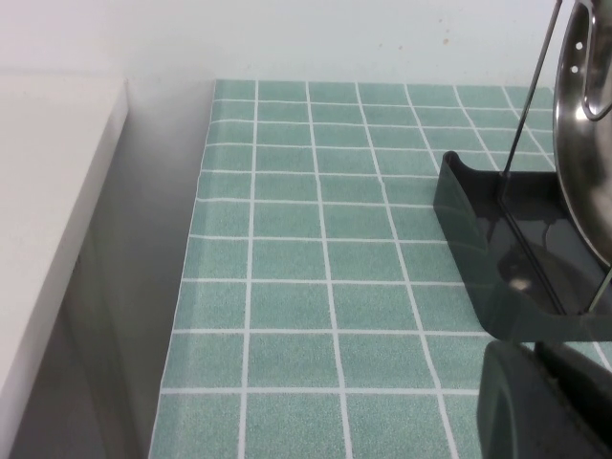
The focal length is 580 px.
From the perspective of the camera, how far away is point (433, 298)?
1.214ft

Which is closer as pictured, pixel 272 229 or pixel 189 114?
pixel 272 229

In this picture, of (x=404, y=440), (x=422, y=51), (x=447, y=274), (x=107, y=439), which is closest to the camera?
(x=404, y=440)

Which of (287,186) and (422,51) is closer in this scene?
(287,186)

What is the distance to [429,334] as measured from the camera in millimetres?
346

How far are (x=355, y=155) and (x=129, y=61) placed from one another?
27.3 centimetres

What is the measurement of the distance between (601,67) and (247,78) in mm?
353

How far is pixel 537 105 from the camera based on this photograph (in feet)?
1.956

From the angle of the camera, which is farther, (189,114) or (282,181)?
(189,114)

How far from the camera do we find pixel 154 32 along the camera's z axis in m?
0.594

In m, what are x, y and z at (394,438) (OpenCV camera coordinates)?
(0.046, 0.101, 0.291)

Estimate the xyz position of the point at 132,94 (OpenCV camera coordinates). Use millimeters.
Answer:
(-185, -156, 632)

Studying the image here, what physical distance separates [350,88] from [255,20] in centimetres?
12.0

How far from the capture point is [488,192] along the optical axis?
1.505ft

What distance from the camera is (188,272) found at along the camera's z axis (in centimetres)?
38.0

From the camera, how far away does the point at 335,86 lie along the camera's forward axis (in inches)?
24.51

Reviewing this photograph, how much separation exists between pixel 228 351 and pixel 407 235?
16.5 cm

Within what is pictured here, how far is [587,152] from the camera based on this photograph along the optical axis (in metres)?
0.416

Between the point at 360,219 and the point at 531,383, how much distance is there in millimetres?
346

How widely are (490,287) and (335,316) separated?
3.66 inches

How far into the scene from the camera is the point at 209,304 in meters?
0.357

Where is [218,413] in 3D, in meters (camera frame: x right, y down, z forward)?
(-0.043, 0.091, 0.298)

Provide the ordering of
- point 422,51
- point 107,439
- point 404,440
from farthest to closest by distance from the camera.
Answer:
point 107,439 > point 422,51 > point 404,440
